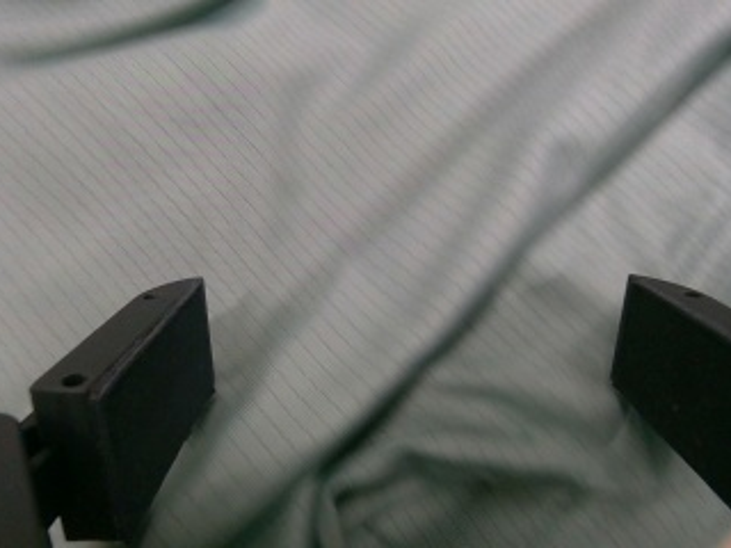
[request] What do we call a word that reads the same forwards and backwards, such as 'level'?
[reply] A palindrome
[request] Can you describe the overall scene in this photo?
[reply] A pale grey-green fabric with thin stripes fills the view, lying in soft folds and wrinkles. Two dark gripper jaws reach in from the left and right edges, open and apart from each other.
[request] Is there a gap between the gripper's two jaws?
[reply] Yes, the two jaws are apart.
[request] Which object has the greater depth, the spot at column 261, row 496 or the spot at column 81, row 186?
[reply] The spot at column 81, row 186, by depth.
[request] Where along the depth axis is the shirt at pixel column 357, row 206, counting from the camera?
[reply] 12.7 cm, roughly.
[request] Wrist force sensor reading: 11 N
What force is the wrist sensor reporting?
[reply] 11 N
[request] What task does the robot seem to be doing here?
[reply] It seems to be handling fabric, perhaps getting ready to grasp or fold it.
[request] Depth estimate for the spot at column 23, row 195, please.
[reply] About 12.2 cm from the camera.
